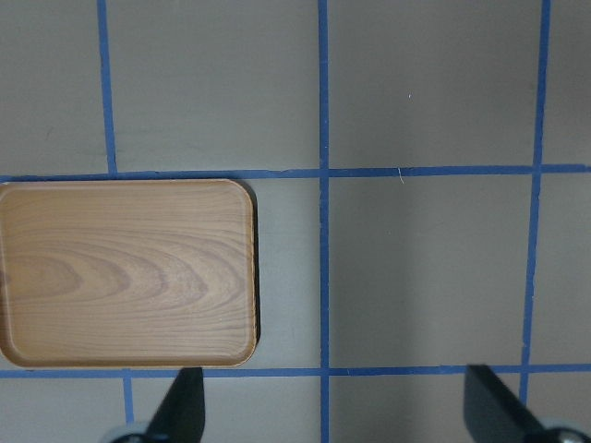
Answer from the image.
estimated depth of the brown wooden tray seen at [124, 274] (centimetres):
50.5
the brown wooden tray offset from gripper (L/R) (centimetres; positive means left):
22.0
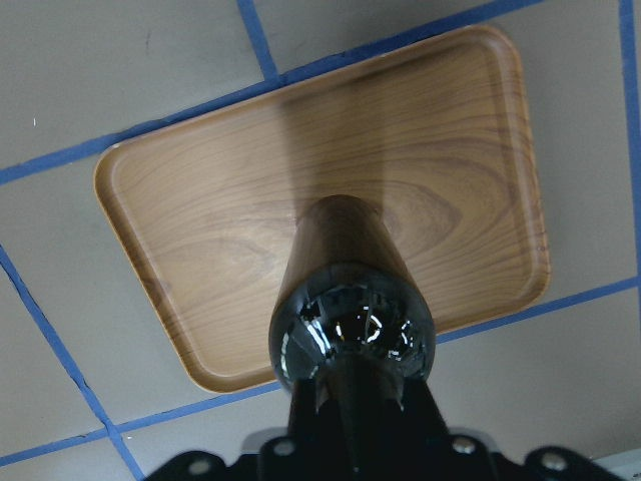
estimated depth of the brown wooden tray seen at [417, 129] (centimetres):
33.3
the brown wooden tray offset from gripper (L/R) (centimetres; use signs: + is left):
-5.3
